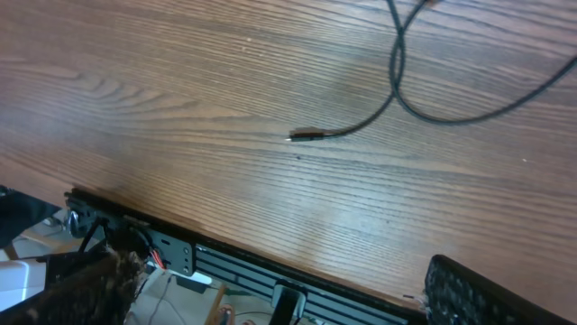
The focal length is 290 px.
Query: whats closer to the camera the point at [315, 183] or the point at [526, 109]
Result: point at [526, 109]
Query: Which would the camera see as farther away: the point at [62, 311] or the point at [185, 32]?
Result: point at [185, 32]
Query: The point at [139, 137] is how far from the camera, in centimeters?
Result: 40.1
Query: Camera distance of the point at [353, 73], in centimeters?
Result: 28.2
